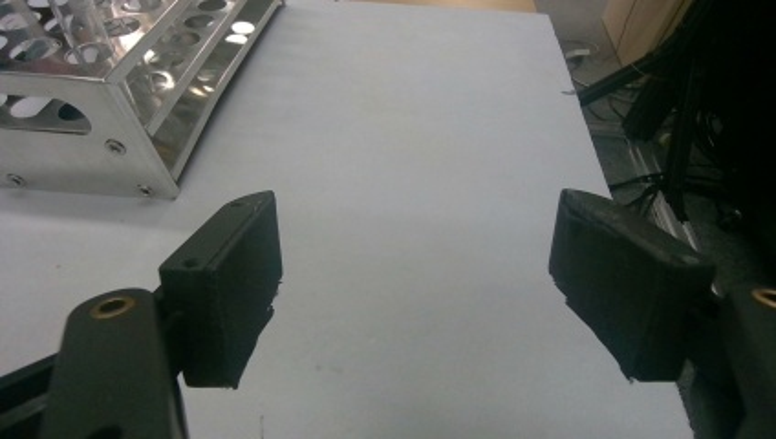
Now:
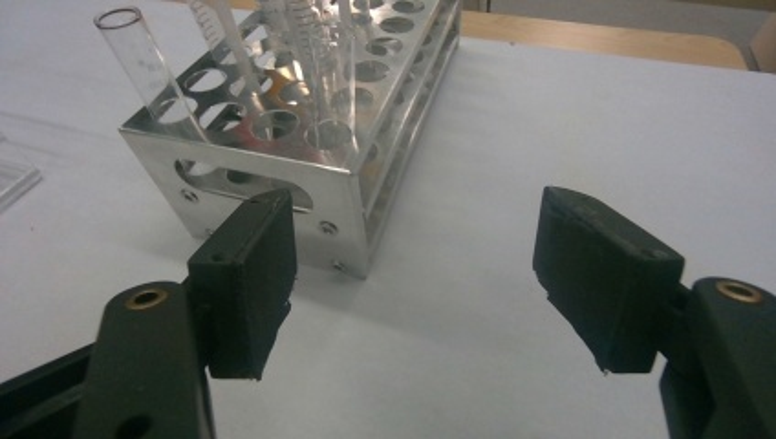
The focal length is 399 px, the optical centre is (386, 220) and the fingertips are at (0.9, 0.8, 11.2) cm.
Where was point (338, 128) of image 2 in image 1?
[100, 49]
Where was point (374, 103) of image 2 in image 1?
[142, 25]
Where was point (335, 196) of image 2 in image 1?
[103, 108]
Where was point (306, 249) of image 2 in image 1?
[109, 177]
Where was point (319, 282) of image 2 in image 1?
[130, 207]
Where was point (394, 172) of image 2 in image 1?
[198, 105]
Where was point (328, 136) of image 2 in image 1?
[90, 56]
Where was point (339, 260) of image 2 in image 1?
[145, 183]
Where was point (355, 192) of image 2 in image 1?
[121, 102]
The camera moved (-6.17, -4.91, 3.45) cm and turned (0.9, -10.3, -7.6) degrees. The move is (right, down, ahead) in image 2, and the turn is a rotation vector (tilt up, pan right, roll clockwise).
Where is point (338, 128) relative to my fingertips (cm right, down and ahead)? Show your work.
Match in image 1: (100, 49)
Lens distortion: small
Without the rotation = (100, 49) rotated by (-0.9, 10.3, 7.6) degrees = (220, 44)
Shift in x = 220 - 338 = -118 px
Pixels from centre = 220 - 386 = -166 px
Depth = (focal length * move right - pixels from centre * move ahead) / shift = (399 * (-6.17) - (-166) * 3.45) / (-118) = (-2461.83 - (-572.7)) / (-118) = -1889.13 / (-118) = 16.0 cm
Right of the camera = (x - centre x) * depth / focal length = (338 - 386) * 16.0 / 399 = -1.9 cm
Down from the camera = (y - centre y) * depth / focal length = (128 - 220) * 16.0 / 399 = -3.7 cm
From the fingertips = (right, down, depth) - fingertips = (-1.9, -3.7, 16.0) - (0.9, 0.8, 11.2) = (-2.8, -4.5, 4.8) cm
Between the fingers? no
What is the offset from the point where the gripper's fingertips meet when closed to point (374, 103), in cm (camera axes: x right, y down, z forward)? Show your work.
Match in image 1: (142, 25)
Lens distortion: small
Without the rotation = (142, 25) rotated by (-0.9, 10.3, 7.6) degrees = (257, 25)
Shift in x = 257 - 374 = -117 px
Pixels from centre = 257 - 386 = -129 px
Depth = (focal length * move right - pixels from centre * move ahead) / shift = (399 * (-6.17) - (-129) * 3.45) / (-117) = (-2461.83 - (-445.05)) / (-117) = -2016.78 / (-117) = 17.2 cm
Right of the camera = (x - centre x) * depth / focal length = (374 - 386) * 17.2 / 399 = -0.5 cm
Down from the camera = (y - centre y) * depth / focal length = (103 - 220) * 17.2 / 399 = -5.0 cm
From the fingertips = (right, down, depth) - fingertips = (-0.5, -5.0, 17.2) - (0.9, 0.8, 11.2) = (-1.4, -5.8, 6.0) cm
Between the fingers? no
